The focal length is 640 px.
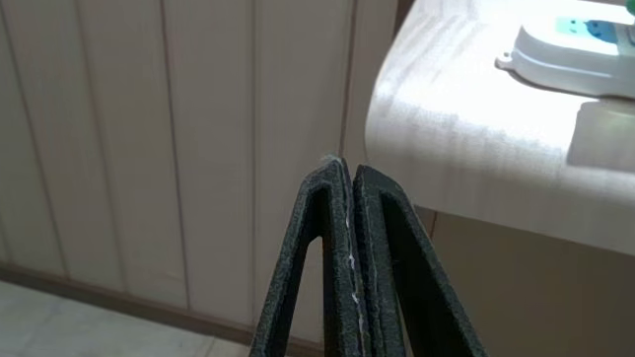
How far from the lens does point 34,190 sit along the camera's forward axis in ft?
3.438

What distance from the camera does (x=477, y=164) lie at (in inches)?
14.17

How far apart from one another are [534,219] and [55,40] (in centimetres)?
72.6

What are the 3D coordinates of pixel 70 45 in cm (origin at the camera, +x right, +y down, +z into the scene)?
(-33.3, -17.8, 86.9)

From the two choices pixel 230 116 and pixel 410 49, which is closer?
pixel 410 49

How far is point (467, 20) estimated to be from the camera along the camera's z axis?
450 millimetres

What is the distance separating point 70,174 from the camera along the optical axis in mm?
1003

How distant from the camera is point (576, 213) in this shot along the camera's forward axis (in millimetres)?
354

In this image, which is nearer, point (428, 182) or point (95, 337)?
point (428, 182)

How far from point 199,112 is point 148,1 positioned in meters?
0.156

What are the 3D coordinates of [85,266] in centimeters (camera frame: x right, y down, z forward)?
(-40.8, 15.6, 111.7)

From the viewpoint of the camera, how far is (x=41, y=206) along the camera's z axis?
106.5 centimetres

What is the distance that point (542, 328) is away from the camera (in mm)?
888

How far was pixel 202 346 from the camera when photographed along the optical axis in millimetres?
1092

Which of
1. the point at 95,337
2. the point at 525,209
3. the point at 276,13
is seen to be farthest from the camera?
the point at 95,337

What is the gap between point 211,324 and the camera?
3.624 feet

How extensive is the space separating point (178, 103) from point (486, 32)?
52.3cm

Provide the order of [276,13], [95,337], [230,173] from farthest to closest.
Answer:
[95,337] > [230,173] > [276,13]

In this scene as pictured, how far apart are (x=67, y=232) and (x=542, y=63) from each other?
2.997ft

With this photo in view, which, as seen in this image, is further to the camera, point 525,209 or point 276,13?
point 276,13

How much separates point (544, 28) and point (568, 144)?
7.1 cm

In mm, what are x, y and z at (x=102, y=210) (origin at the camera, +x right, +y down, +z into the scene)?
(-346, 52, 1027)

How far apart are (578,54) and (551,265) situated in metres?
0.524
